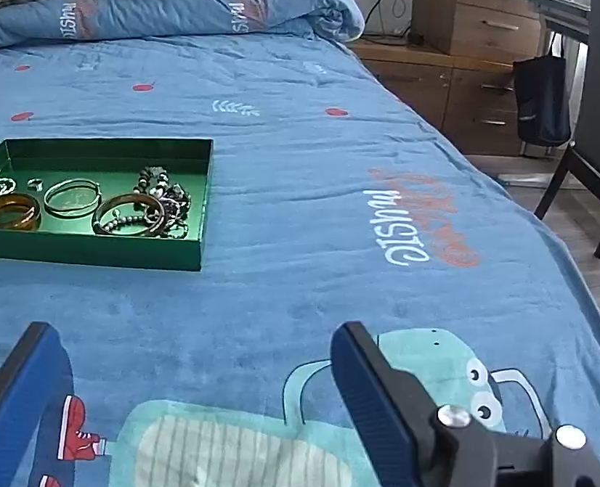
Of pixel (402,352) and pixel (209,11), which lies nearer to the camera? Pixel (402,352).
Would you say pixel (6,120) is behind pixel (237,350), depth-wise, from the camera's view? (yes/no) Yes.
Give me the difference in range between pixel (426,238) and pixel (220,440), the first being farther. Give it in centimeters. 20.2 cm.
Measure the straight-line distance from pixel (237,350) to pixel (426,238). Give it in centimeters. 24.6 cm.
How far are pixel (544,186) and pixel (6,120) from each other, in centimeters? 195.9 cm.
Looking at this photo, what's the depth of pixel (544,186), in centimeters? 175.5 cm.
